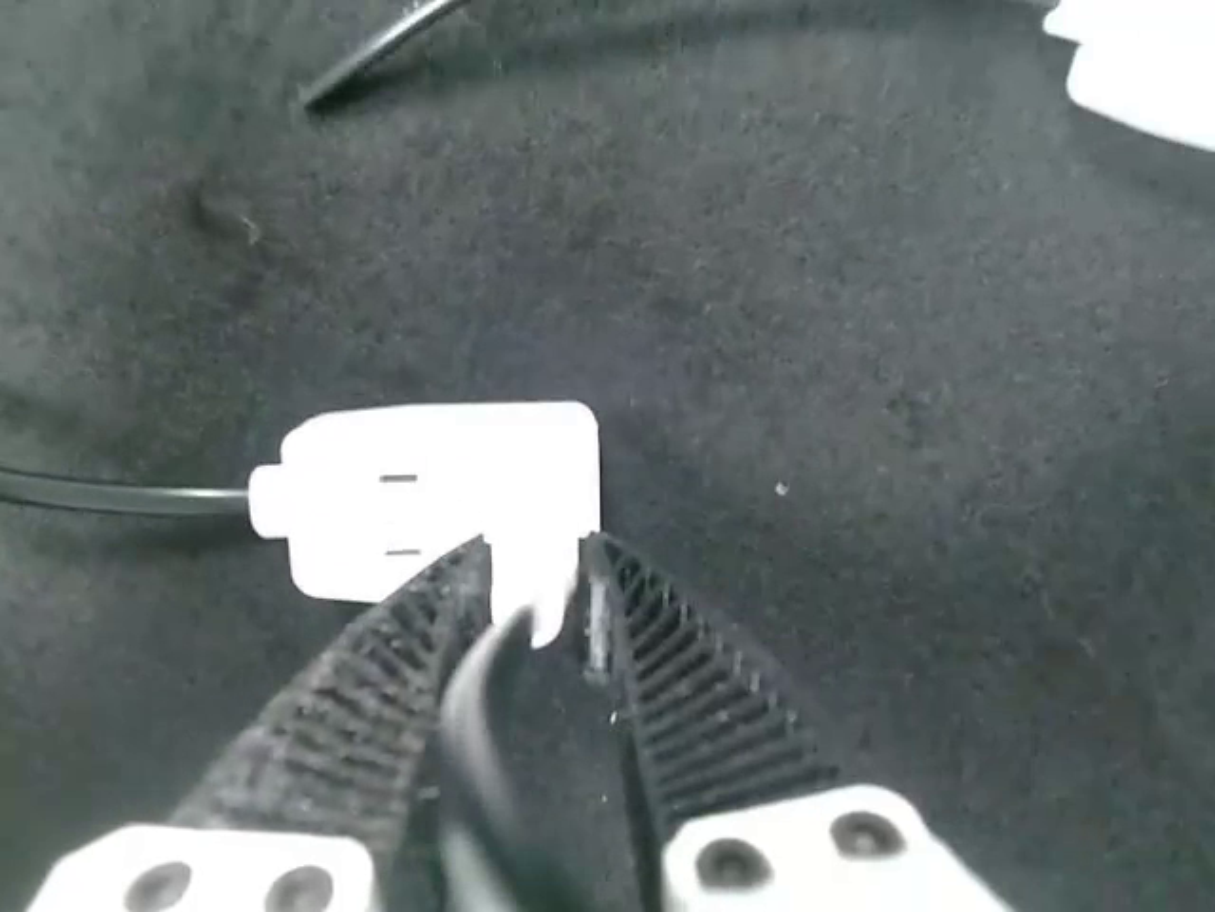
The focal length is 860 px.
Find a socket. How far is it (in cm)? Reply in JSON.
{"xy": [439, 491], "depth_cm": 13.1}
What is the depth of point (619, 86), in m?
0.14
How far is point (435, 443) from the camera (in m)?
0.13
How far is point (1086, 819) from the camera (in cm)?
15.5
